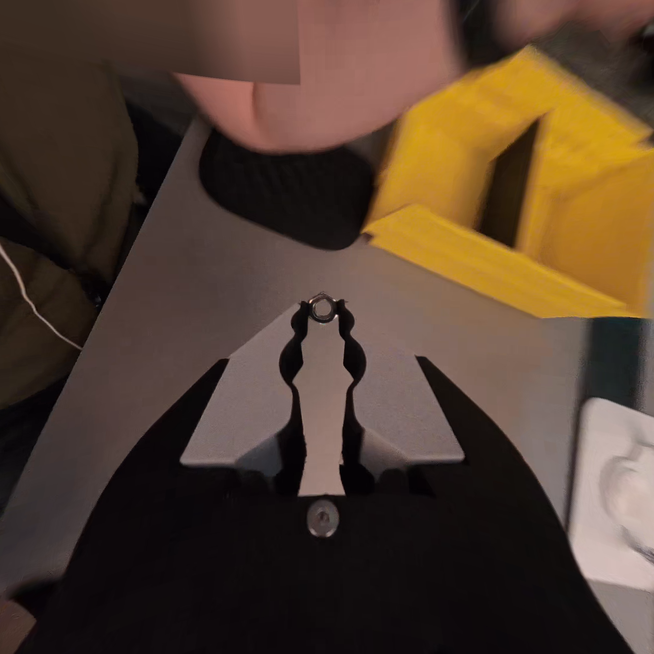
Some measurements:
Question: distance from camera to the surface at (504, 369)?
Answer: Roughly 0.356 m.

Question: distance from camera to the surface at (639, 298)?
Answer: Roughly 0.286 m.

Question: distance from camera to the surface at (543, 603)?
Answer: Roughly 0.041 m.

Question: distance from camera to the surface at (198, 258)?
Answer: Roughly 0.279 m.

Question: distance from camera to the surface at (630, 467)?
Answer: Roughly 0.378 m.

